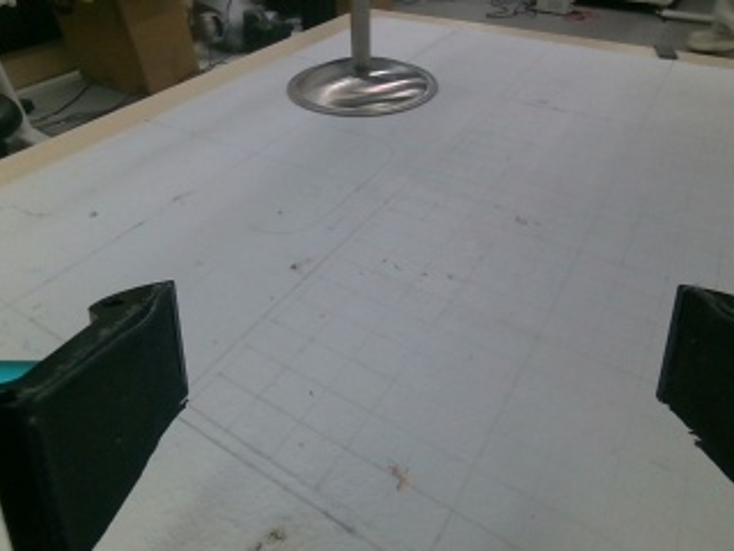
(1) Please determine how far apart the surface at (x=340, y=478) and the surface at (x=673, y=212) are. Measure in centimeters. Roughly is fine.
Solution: ~28 cm
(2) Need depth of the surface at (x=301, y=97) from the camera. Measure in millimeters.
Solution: That's 477 mm.
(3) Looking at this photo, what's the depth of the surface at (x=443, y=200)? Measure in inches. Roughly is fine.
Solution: Around 13 in.
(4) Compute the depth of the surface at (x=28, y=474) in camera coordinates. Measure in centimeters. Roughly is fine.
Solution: Roughly 5 cm from the viewpoint.
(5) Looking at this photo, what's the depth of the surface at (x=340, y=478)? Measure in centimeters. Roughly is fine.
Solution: About 20 cm.
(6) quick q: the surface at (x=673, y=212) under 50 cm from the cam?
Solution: yes
